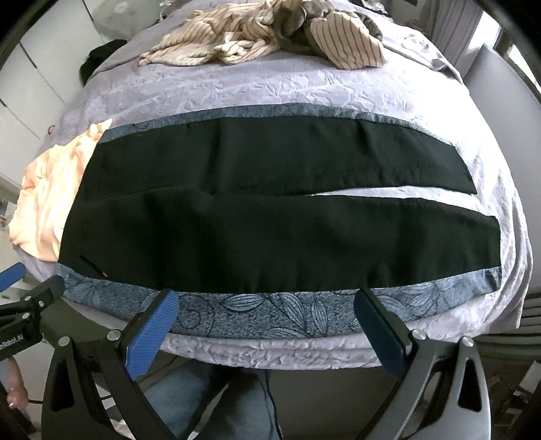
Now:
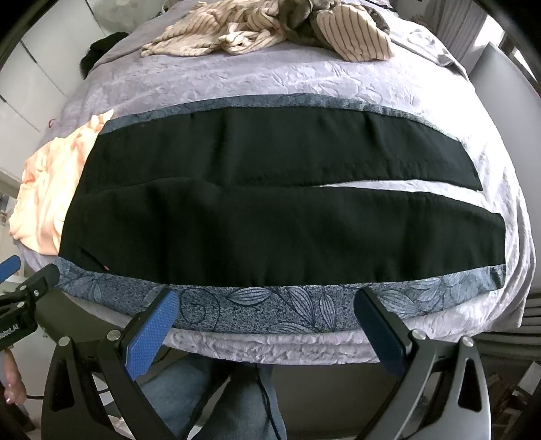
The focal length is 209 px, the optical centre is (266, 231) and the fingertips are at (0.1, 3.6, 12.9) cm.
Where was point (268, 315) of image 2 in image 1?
[261, 321]
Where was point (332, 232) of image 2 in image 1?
[324, 239]
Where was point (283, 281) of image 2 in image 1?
[276, 288]
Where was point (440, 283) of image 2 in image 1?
[433, 287]
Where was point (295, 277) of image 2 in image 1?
[288, 283]
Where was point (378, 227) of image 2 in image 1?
[371, 234]
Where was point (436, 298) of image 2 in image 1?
[429, 302]
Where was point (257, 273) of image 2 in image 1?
[251, 280]
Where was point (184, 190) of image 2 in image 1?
[180, 198]
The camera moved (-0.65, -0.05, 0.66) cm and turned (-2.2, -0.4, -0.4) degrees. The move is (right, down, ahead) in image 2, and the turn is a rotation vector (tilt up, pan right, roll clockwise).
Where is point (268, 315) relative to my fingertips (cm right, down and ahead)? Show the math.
In image 1: (261, 321)
Lens distortion: small
Corrected for the turn = (261, 321) rotated by (2.2, 0.4, 0.4) degrees = (262, 312)
Parallax in x = 262 - 268 = -6 px, too small to triangulate
Estimated depth ≈ 21.7 cm
Right of the camera ≈ 0.3 cm
Down from the camera ≈ 9.3 cm
From the fingertips = (right, down, depth) - fingertips = (0.3, 9.3, 21.7) - (0.1, 3.6, 12.9) = (0.2, 5.7, 8.8) cm
Would the fingertips close on that exact spot? no
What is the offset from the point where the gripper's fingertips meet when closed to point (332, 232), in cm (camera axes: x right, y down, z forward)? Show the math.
In image 1: (324, 239)
Lens distortion: small
Corrected for the turn = (324, 239) rotated by (2.2, 0.4, 0.4) degrees = (325, 231)
Parallax in x = 325 - 332 = -7 px, too small to triangulate
Estimated depth ≈ 22.6 cm
Right of the camera ≈ 7.4 cm
Down from the camera ≈ 0.1 cm
From the fingertips = (right, down, depth) - fingertips = (7.4, 0.1, 22.6) - (0.1, 3.6, 12.9) = (7.3, -3.5, 9.7) cm
Would the fingertips close on that exact spot? no
